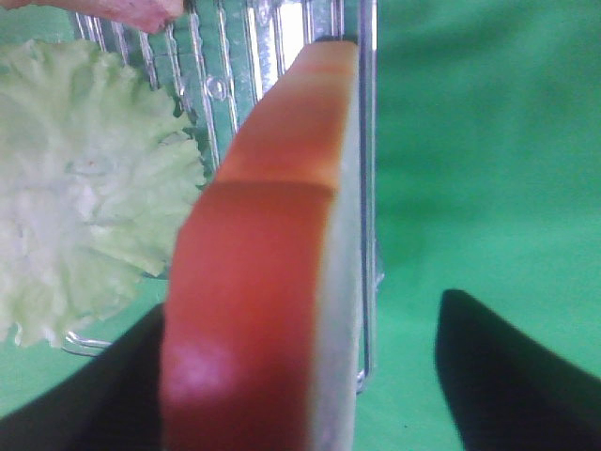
1. Verify: pixel (x=281, y=116) has smaller depth from the camera than pixel (x=595, y=180).
yes
2. Work out how far pixel (x=591, y=286) is from the camera's viewpoint. Report lengths in mm. Tell me briefly.
Approximately 189 mm.
3. Give the depth of pixel (x=128, y=401) relative to the camera. Report lengths in mm. Tell me briefly.
Approximately 87 mm.
4. How far from the camera would you say pixel (x=389, y=153) is, in mm? Answer in a sentence.
Pixel (x=389, y=153) sits about 186 mm away.
5. What's the camera depth reading for pixel (x=177, y=92), in mm? Tell me briefly.
Roughly 193 mm from the viewpoint.
6. what is distance between pixel (x=505, y=35) and pixel (x=591, y=286)
Report lengths in mm. Tell me briefly.
Around 105 mm, point to point.
7. What's the depth to pixel (x=505, y=35), in mm? Answer in a sentence.
Its depth is about 159 mm.
8. Distance, pixel (x=128, y=401) to pixel (x=281, y=116), in mm? Tell me briefly.
Approximately 60 mm.
